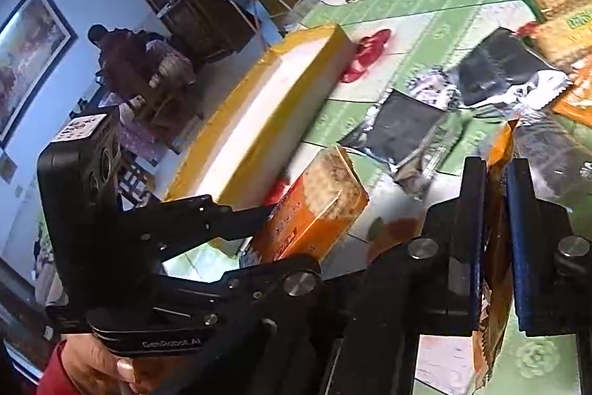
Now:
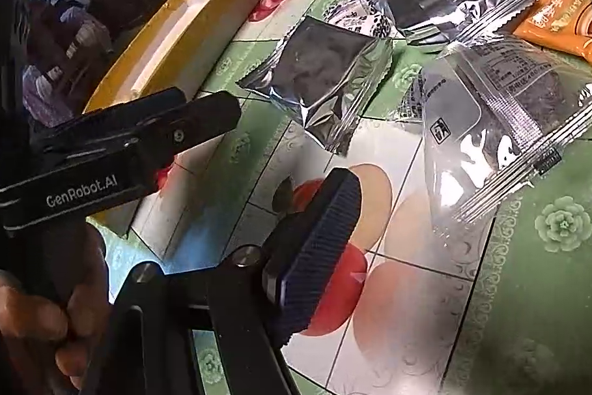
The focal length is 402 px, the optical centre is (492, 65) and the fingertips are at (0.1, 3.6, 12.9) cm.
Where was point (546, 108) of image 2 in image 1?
[562, 176]
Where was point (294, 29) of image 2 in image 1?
[382, 99]
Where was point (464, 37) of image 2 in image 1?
[514, 114]
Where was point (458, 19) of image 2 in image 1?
[509, 100]
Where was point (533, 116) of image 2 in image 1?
[550, 183]
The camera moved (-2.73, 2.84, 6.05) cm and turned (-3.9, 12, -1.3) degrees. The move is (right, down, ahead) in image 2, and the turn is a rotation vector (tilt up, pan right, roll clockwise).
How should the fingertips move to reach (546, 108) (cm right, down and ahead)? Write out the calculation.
Match in image 1: (562, 176)
Lens distortion: small
With the camera's turn undone = (562, 176) rotated by (3.9, -12, 1.3) degrees = (474, 146)
Parallax in x = 474 - 546 = -72 px
Pixels from centre = 474 - 492 = -18 px
Depth = (focal length * move right - pixels from centre * move ahead) / parallax = (402 * (-2.73) - (-18) * 6.05) / (-72) = (-1097.46 - (-108.9)) / (-72) = -988.56 / (-72) = 13.7 cm
Right of the camera = (x - centre x) * depth / focal length = (546 - 492) * 13.7 / 402 = 1.8 cm
Down from the camera = (y - centre y) * depth / focal length = (108 - 65) * 13.7 / 402 = 1.5 cm
Offset = (right, down, depth) - fingertips = (1.8, 1.5, 13.7) - (0.1, 3.6, 12.9) = (1.7, -2.1, 0.8) cm
Would closing now pinch that exact spot? no
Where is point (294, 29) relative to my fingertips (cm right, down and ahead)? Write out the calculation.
Match in image 1: (382, 99)
Lens distortion: too large to triangulate
Depth: about 24.0 cm
Right of the camera: about -12.9 cm
Down from the camera: about -2.4 cm
Offset = (right, down, depth) - fingertips = (-12.9, -2.4, 24.0) - (0.1, 3.6, 12.9) = (-13.0, -6.0, 11.1) cm
Would closing now pinch that exact spot? no
